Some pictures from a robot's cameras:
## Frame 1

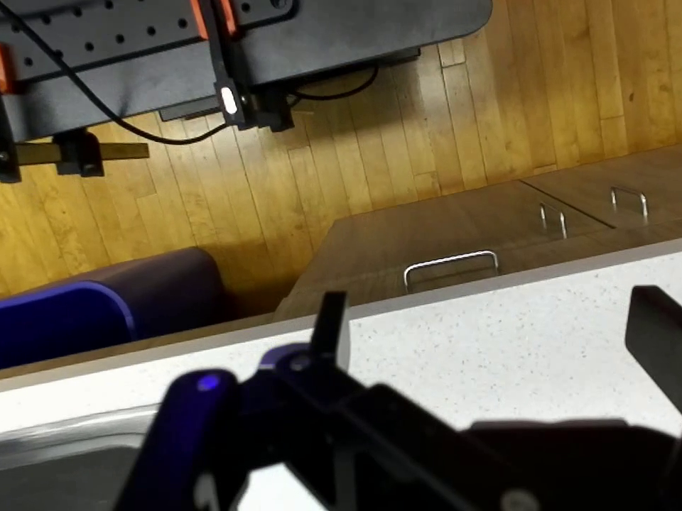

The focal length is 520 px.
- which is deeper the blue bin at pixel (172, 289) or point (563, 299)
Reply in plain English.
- Of the blue bin at pixel (172, 289) and point (563, 299), the camera is farther from the blue bin at pixel (172, 289).
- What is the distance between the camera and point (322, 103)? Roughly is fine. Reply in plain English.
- Point (322, 103) sits 50 inches from the camera.
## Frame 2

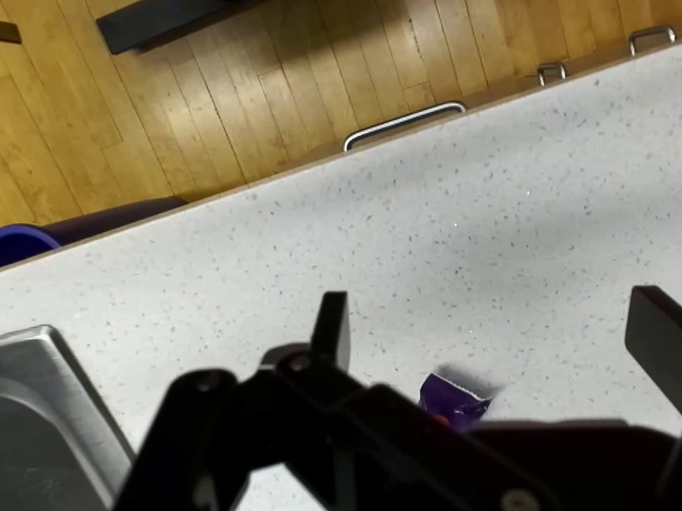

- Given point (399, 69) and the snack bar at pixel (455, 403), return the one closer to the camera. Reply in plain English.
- Of the snack bar at pixel (455, 403) and point (399, 69), the one nearer the lens is the snack bar at pixel (455, 403).
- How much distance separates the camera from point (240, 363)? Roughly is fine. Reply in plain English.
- The depth at point (240, 363) is 14 inches.
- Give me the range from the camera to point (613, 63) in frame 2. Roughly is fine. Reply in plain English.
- Point (613, 63) in frame 2 appears at a camera distance of 11 inches.
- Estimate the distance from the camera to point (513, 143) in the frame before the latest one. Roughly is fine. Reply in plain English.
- From the look of it, point (513, 143) in the frame before the latest one is 48 inches from the camera.
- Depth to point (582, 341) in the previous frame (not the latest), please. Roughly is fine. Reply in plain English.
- The range from the camera to point (582, 341) in the previous frame (not the latest) is 18 inches.
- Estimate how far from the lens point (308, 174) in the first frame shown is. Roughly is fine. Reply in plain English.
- The picture puts point (308, 174) in the first frame shown at a depth of 52 inches.
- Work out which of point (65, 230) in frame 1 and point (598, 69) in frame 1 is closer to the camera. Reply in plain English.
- Between point (65, 230) in frame 1 and point (598, 69) in frame 1, the lens is nearest to point (598, 69) in frame 1.
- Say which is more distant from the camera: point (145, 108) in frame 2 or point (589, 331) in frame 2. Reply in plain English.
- Of the two, point (145, 108) in frame 2 and point (589, 331) in frame 2, the farther is point (145, 108) in frame 2.
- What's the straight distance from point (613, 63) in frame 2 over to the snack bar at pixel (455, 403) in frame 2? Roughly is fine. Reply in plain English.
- Going straight from point (613, 63) in frame 2 to the snack bar at pixel (455, 403) in frame 2 covers 9 inches.
